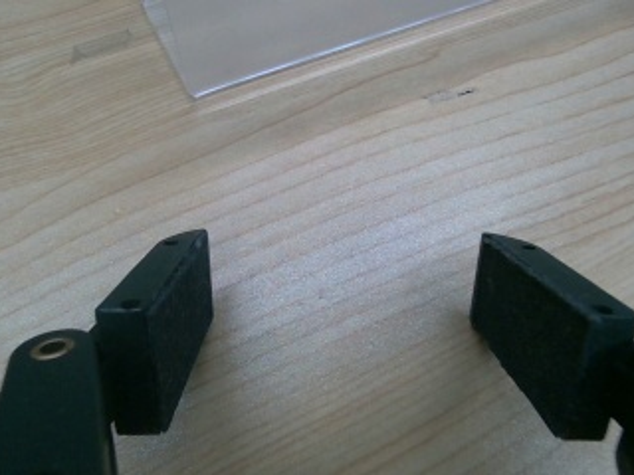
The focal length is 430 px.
What's the camera's distance to the spot at pixel (593, 426)?
[A] 12.6 centimeters [B] 5.0 centimeters [C] 7.9 centimeters [D] 3.1 centimeters
C
Estimate how far from the lens the spot at pixel (250, 400) is.
[A] 27.0 centimeters [B] 14.0 centimeters
B
Depth ordering question: the spot at pixel (529, 256) in front of the spot at pixel (633, 410) relative to the camera?
[A] No [B] Yes
A
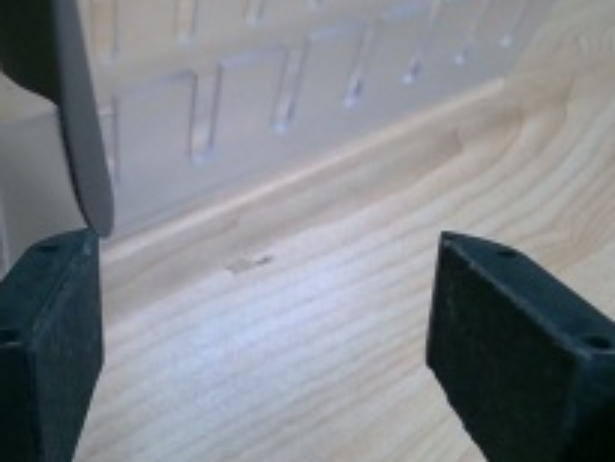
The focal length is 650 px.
What's the camera's distance to the spot at pixel (133, 238)?
[A] 63.9 centimeters [B] 18.8 centimeters [C] 28.3 centimeters [D] 42.5 centimeters
C
Estimate how far from the lens the spot at pixel (412, 250) is.
[A] 50.4 centimeters [B] 32.7 centimeters
B
Depth ordering question: the spot at pixel (361, 139) in front of the spot at pixel (268, 196) relative to the camera?
[A] Yes [B] No
B
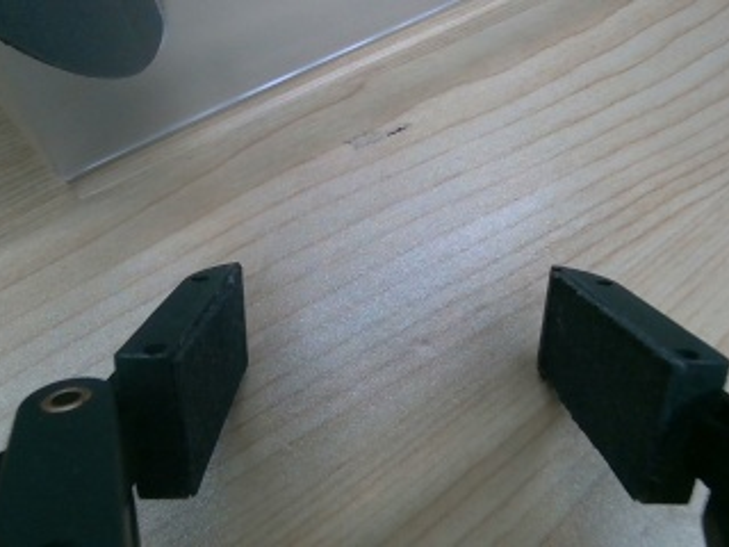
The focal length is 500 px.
What's the camera's distance to the spot at pixel (495, 504)?
[A] 27.5 centimeters [B] 58.2 centimeters [C] 13.0 centimeters
C
Estimate how far from the lens the spot at pixel (500, 468) is.
[A] 47.3 centimeters [B] 7.2 centimeters [C] 25.2 centimeters [D] 13.5 centimeters
D
Depth ordering question: the spot at pixel (714, 381) in front of the spot at pixel (320, 390) relative to the camera?
[A] Yes [B] No
A
